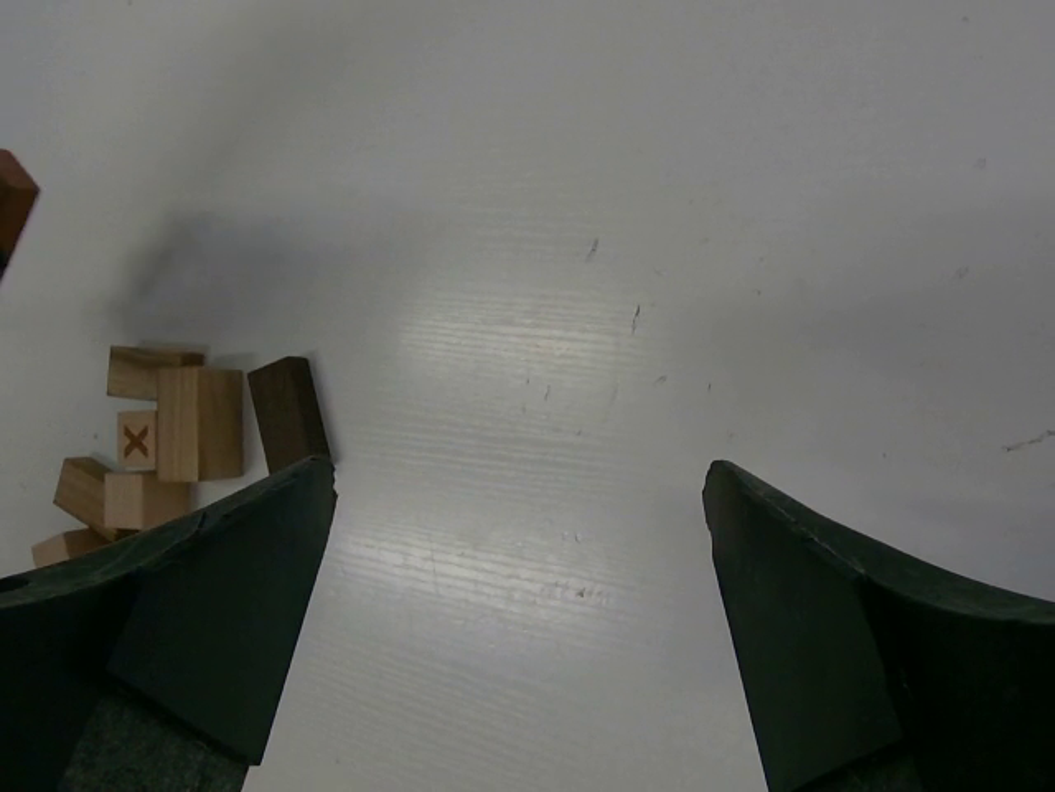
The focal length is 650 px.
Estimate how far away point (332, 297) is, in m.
0.336
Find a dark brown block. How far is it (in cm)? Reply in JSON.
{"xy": [290, 413], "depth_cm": 32.5}
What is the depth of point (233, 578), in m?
0.103
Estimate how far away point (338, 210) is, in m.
0.336
